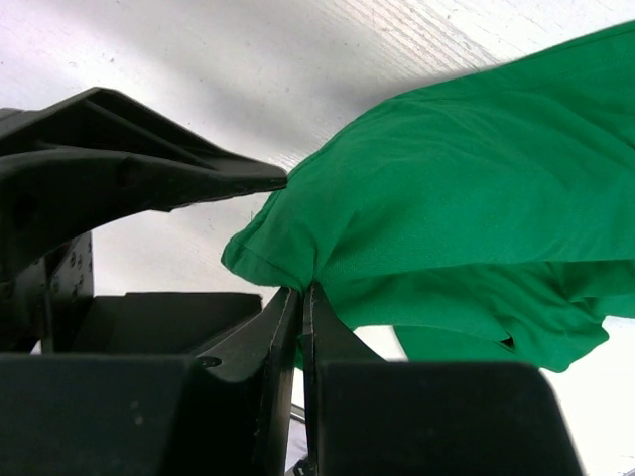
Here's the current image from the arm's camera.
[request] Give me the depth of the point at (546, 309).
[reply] 32.5 cm
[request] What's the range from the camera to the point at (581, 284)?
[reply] 31.3 cm
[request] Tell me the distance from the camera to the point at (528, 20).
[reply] 26.0 cm
